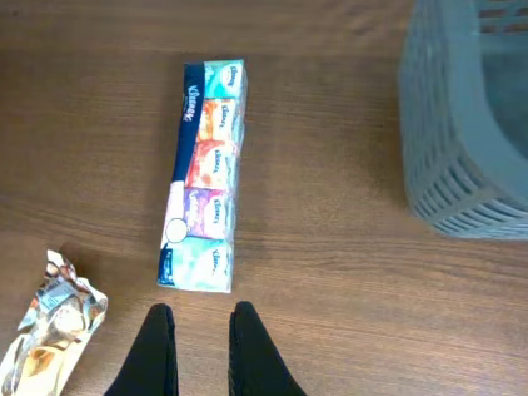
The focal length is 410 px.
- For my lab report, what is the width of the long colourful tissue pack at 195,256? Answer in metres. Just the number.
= 0.071
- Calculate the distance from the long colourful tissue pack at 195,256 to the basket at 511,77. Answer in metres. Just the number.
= 0.406
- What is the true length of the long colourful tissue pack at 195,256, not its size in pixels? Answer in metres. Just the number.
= 0.265
